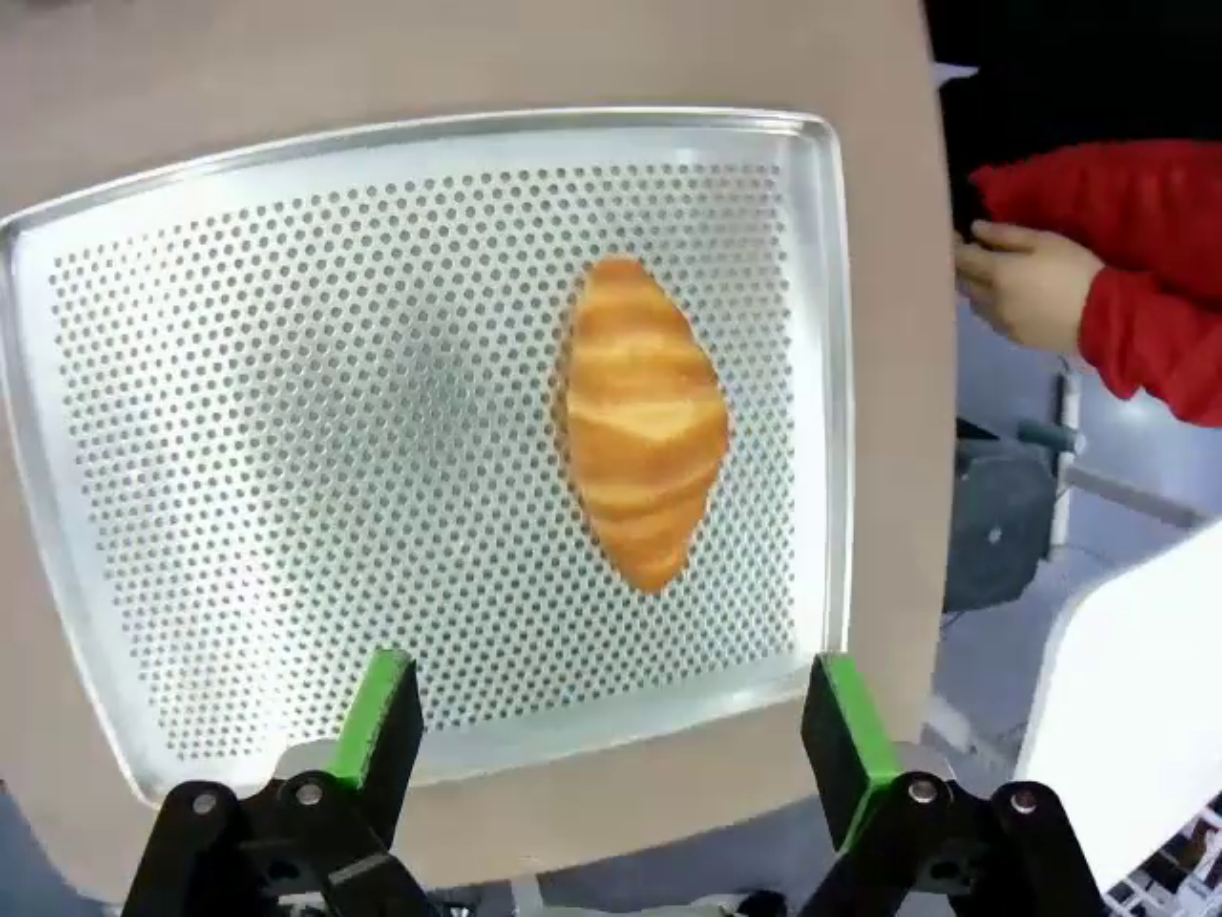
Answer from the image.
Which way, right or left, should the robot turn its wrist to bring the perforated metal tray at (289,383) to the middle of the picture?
left
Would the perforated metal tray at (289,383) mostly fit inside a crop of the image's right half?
no
